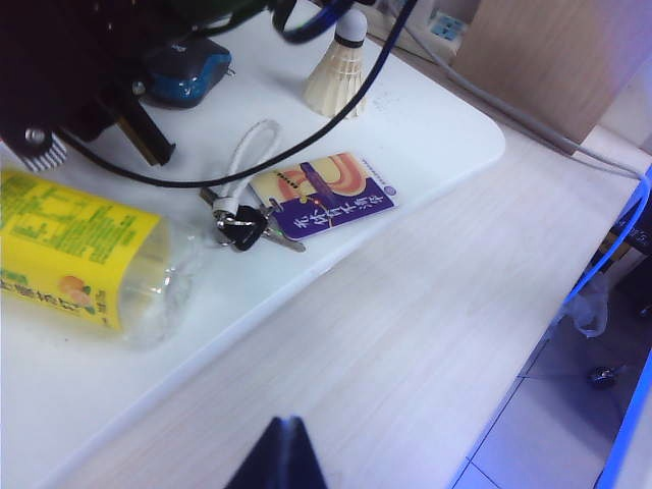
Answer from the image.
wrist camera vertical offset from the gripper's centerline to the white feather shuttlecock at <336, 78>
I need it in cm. 1.1 cm up in the tool frame.
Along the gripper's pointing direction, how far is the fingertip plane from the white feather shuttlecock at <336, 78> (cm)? 36.1 cm along the approach axis.
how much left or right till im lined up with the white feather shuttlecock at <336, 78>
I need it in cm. About 0.7 cm right, I think.
